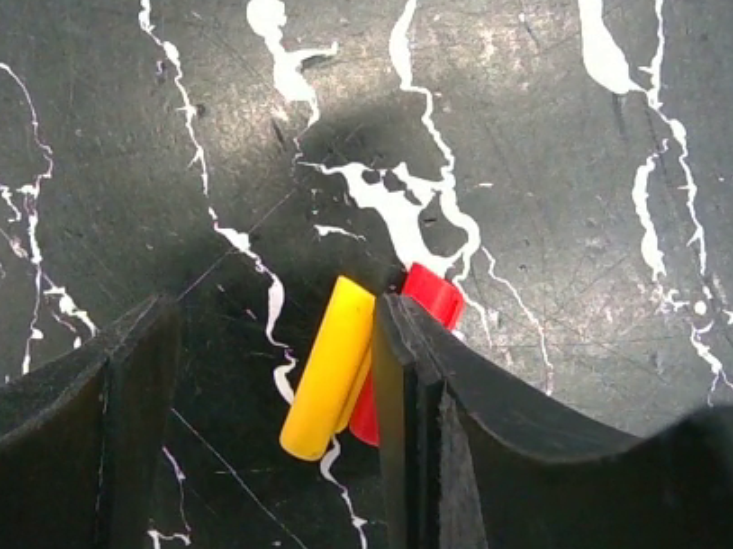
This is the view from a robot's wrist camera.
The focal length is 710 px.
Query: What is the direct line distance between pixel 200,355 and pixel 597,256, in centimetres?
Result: about 9.4 centimetres
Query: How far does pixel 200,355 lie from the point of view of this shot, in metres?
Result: about 0.166 metres
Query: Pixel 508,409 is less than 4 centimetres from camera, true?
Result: nope
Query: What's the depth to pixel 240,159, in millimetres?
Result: about 159 millimetres
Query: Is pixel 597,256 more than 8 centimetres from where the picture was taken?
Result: yep
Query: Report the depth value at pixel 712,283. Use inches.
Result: about 6.6 inches
